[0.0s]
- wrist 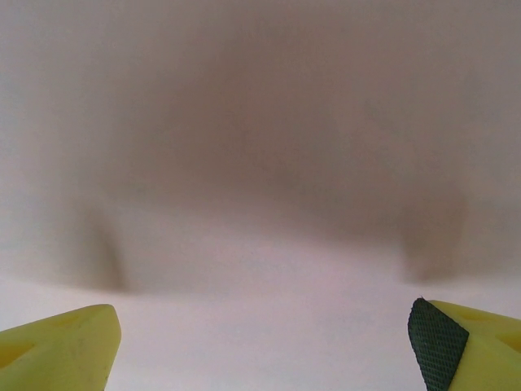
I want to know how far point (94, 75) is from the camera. around 8.0 cm
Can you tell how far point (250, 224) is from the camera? around 9.6 cm
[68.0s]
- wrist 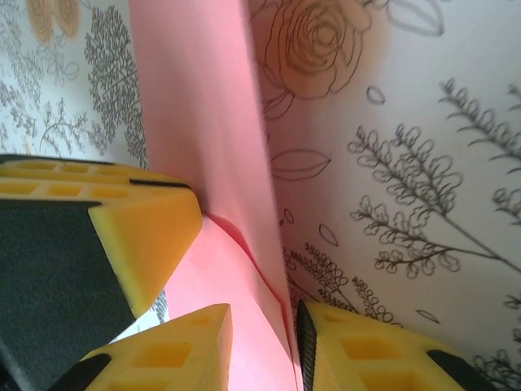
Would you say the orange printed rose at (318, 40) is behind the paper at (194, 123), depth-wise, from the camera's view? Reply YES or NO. NO
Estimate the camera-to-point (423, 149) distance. around 6.4 cm
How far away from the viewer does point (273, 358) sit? around 10.9 cm
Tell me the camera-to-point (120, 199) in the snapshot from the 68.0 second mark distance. around 8.8 cm
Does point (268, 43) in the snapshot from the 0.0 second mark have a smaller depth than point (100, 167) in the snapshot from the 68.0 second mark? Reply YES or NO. YES
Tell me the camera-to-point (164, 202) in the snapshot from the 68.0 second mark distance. around 9.6 cm
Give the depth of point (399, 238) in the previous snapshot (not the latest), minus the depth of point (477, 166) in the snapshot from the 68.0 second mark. 4.0 cm
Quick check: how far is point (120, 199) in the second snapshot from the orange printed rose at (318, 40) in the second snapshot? around 6.6 cm
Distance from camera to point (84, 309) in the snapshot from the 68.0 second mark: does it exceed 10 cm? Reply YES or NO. NO
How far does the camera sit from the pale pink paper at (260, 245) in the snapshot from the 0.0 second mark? around 9.8 cm
